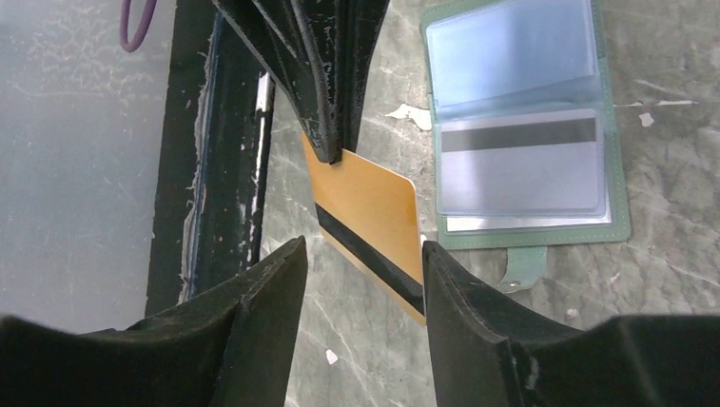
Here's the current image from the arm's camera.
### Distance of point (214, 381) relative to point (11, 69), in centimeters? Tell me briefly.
The estimated distance from point (214, 381) to point (11, 69) is 66.0 centimeters.

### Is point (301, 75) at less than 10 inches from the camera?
yes

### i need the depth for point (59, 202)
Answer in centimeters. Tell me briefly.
The depth of point (59, 202) is 46.4 centimeters.

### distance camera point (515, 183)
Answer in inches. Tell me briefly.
In camera coordinates, point (515, 183) has a depth of 9.3 inches.

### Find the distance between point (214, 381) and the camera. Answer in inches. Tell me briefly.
Point (214, 381) lies at roughly 2.7 inches from the camera.

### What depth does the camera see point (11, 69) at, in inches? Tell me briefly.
In camera coordinates, point (11, 69) has a depth of 21.2 inches.

